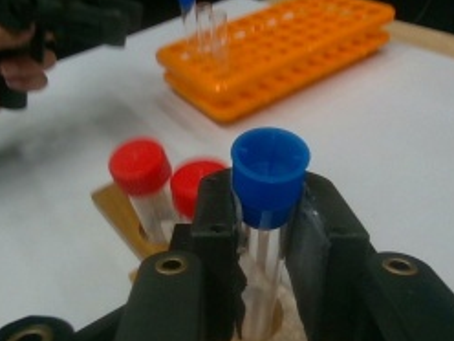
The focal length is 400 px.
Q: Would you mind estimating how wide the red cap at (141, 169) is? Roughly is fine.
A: 20 millimeters
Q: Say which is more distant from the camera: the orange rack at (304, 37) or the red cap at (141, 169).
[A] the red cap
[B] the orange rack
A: [B]
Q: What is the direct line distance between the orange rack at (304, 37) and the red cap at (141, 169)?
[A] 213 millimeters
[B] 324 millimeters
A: [B]
